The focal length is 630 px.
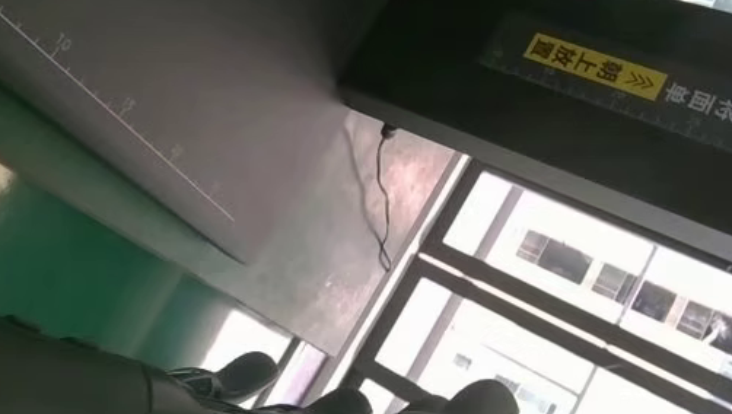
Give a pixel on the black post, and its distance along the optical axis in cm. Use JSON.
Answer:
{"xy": [667, 134], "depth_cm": 38.7}

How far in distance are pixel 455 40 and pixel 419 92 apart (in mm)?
46

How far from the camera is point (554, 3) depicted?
1.434 feet

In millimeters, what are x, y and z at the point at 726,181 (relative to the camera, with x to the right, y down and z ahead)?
(209, -14, 369)

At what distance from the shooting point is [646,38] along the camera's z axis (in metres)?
0.411

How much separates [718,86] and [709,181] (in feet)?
0.203

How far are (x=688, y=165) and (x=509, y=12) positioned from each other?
158 mm

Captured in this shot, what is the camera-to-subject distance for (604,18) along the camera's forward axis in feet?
1.391

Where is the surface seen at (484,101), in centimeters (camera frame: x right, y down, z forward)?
(7.9, -7.0, 42.8)

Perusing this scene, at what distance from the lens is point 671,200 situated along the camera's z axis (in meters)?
0.374

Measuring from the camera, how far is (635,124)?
1.295 ft

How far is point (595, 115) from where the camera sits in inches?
15.89

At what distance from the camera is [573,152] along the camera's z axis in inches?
15.75

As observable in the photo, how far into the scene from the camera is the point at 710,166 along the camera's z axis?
374mm

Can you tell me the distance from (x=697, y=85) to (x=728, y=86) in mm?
17
